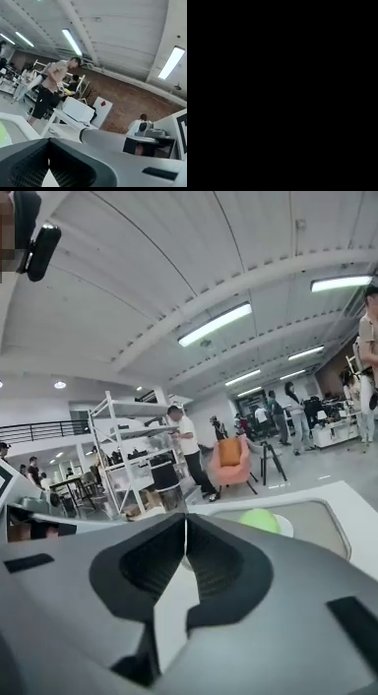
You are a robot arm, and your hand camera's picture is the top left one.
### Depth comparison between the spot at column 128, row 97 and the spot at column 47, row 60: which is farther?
the spot at column 47, row 60

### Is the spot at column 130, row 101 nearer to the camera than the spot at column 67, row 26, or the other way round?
the spot at column 67, row 26

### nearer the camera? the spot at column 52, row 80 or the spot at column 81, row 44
the spot at column 52, row 80

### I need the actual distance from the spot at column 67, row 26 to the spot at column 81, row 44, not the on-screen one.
about 0.88 meters

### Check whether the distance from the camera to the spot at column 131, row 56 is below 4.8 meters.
yes

